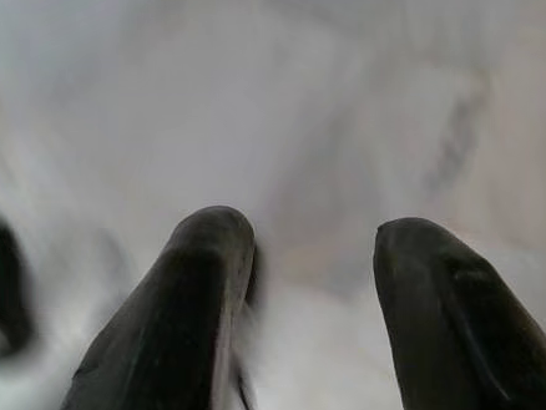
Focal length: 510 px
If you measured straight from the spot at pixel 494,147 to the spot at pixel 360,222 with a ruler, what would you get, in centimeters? 20.0 centimetres.
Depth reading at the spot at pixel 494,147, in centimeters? 65.0 centimetres.
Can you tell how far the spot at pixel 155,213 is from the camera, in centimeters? 64.5 centimetres.
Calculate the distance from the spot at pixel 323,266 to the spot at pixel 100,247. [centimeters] 28.7 centimetres.
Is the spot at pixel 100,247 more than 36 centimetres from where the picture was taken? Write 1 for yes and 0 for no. 1
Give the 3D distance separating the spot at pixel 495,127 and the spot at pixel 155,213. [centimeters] 45.4 centimetres.
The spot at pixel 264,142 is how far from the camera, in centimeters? 64.5 centimetres.
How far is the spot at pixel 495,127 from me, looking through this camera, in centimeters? 64.9 centimetres.
